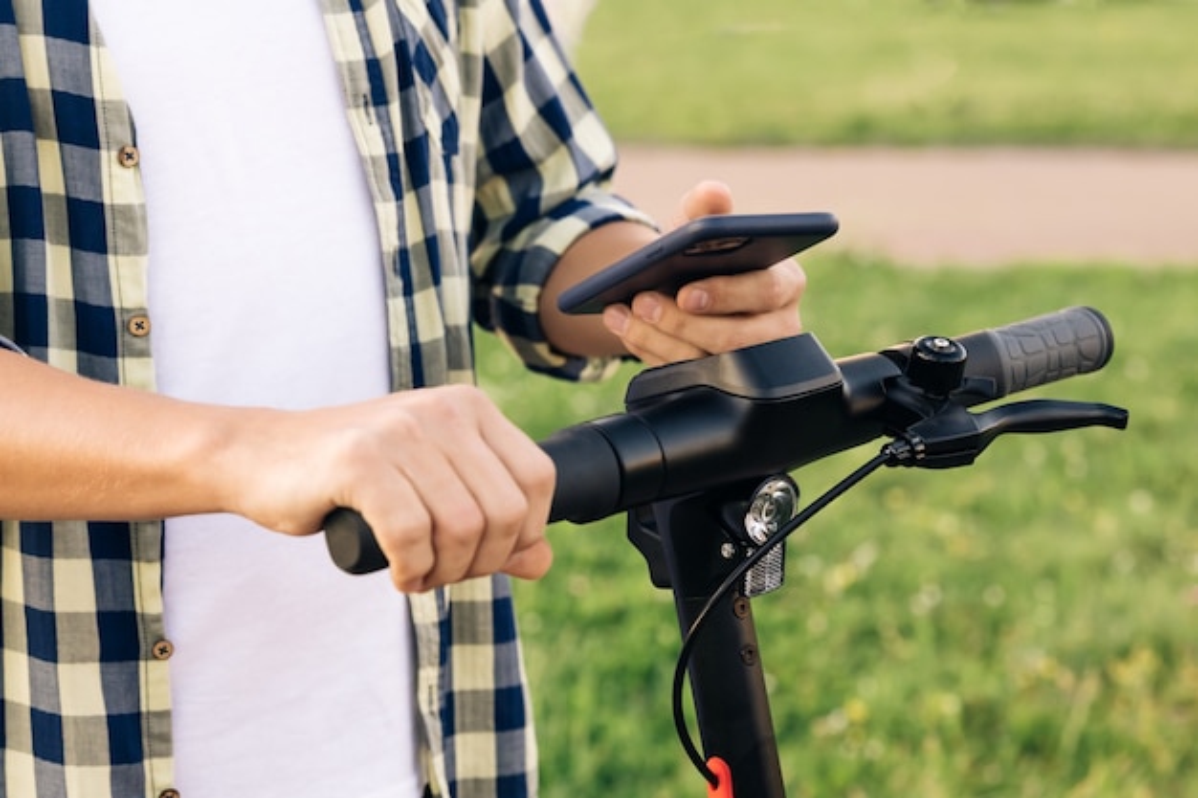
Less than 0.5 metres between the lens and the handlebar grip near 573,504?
no
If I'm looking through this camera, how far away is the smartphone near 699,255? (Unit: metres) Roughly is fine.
1.21 metres
